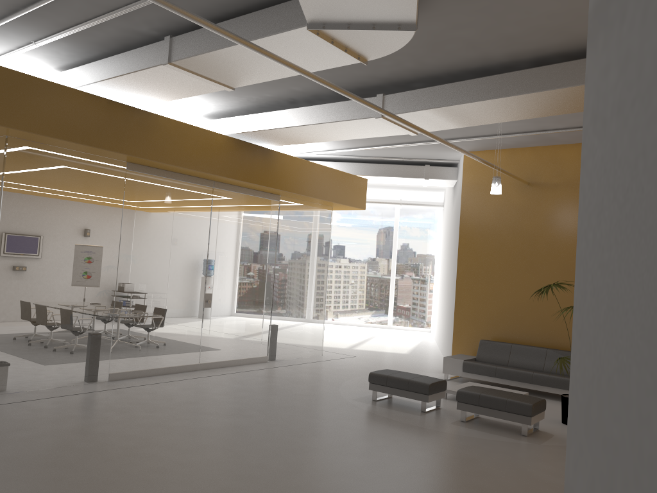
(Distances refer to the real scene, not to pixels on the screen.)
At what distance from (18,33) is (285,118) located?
146 inches

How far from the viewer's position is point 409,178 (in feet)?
42.7

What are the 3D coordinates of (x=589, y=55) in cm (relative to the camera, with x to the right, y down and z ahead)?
(166, -121, 362)

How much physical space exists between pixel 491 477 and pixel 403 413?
2388mm

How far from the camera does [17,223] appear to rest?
733cm

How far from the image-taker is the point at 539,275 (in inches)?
418

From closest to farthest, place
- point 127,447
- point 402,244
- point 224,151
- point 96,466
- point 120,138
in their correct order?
point 96,466, point 127,447, point 120,138, point 224,151, point 402,244

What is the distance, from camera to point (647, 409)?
2471 mm

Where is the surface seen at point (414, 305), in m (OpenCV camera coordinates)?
(2.98, 2.03, 19.67)

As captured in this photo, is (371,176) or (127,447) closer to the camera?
(127,447)

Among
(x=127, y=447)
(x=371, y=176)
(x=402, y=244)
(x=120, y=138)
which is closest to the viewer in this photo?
(x=127, y=447)

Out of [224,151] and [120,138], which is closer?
[120,138]

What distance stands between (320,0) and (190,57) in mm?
2114

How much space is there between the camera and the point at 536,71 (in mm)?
6527

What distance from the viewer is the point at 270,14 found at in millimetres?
5571

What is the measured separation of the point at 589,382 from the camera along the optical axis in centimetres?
323

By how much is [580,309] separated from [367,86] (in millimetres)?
5402

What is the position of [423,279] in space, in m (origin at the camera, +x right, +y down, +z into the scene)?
(3.27, 1.14, 19.68)

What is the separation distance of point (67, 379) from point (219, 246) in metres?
3.31

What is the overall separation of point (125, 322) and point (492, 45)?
6.40 m

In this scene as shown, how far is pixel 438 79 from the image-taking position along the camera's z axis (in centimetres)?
757

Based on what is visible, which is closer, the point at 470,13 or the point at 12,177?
the point at 470,13

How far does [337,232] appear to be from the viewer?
2015 centimetres
